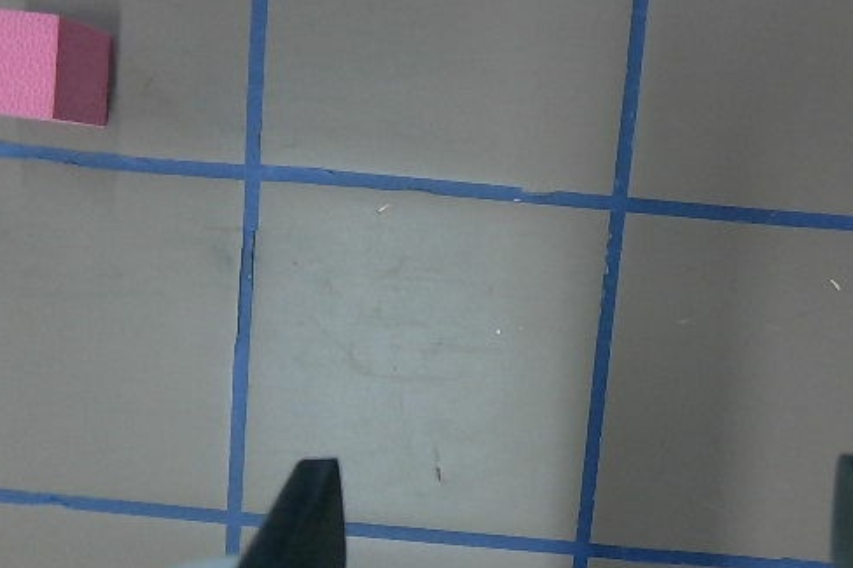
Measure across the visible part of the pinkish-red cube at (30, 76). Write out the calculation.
Physical size ~ 5.3 cm
Endpoints: (26, 118), (37, 13)
Size in pixels = sqrt((37 - 26)**2 + (118 - 13)**2) = 106 px
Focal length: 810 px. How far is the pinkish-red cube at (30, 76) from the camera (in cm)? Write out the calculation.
Distance = focal length * physical size / size in pixels = 810 * 5.3 / 106 = 40.5 cm
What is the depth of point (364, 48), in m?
0.469
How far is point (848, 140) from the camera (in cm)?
47.7
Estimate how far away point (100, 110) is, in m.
0.464
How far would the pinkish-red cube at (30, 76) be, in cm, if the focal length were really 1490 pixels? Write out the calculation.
Distance = focal length * physical size / size in pixels = 1490 * 5.3 / 106 = 74.5 cm
